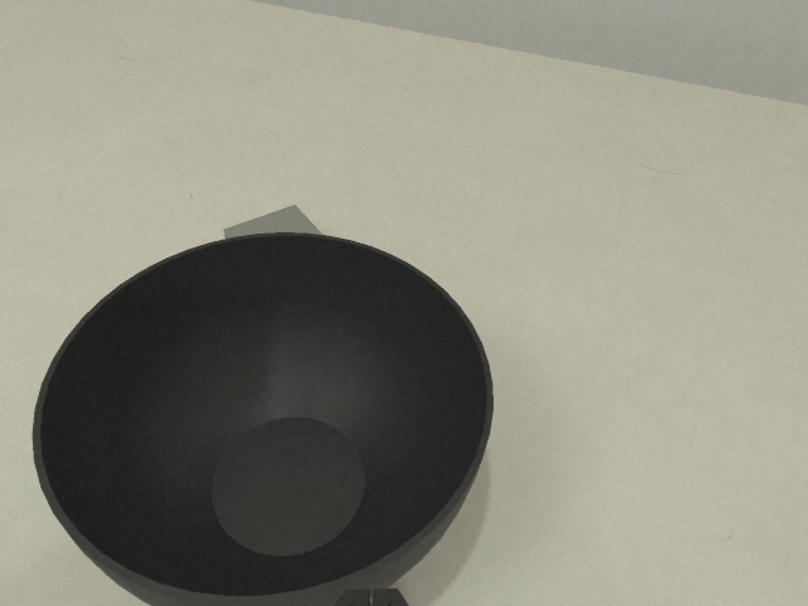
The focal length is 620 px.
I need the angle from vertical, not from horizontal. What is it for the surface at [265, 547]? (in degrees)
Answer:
roughly 89 degrees
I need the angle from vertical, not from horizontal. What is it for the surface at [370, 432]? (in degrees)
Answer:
roughly 54 degrees
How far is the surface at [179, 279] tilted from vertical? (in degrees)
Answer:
roughly 3 degrees
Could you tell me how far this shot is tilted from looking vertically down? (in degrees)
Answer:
roughly 44 degrees
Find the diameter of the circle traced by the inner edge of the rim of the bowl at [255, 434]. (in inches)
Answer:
roughly 5.0 inches
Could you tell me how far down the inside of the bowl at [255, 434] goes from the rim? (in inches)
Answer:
roughly 2.6 inches
